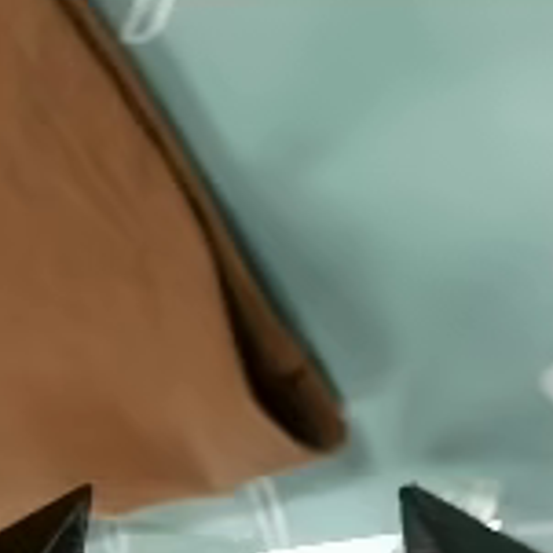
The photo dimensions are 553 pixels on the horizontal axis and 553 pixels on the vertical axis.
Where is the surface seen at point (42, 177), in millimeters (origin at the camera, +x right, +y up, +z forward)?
(-54, 23, 194)

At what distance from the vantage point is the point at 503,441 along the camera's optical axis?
16.4 cm

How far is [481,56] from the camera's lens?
0.134 m

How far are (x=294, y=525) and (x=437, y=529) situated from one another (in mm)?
52

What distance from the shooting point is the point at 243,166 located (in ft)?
0.548

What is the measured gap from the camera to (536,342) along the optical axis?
0.151 meters

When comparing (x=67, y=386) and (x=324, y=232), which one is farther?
(x=67, y=386)

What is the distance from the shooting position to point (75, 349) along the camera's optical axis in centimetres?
21.8

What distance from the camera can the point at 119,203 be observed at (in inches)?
7.30

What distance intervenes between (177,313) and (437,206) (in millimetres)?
69

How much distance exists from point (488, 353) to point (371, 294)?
0.081 feet

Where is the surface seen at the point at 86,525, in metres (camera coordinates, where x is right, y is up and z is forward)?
(-0.043, -0.056, 0.183)

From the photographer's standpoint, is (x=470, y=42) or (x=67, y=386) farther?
(x=67, y=386)

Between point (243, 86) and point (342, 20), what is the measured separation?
2.4 centimetres

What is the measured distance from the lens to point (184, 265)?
18.3 centimetres

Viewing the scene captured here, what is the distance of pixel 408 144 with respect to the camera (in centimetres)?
14.7

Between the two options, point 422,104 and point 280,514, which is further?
point 280,514

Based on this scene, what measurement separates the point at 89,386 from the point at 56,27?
9.5 centimetres

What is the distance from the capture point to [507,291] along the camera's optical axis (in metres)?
0.149

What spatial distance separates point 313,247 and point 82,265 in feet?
0.210

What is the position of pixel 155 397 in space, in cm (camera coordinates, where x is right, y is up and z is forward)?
(-3.1, -3.1, 21.0)
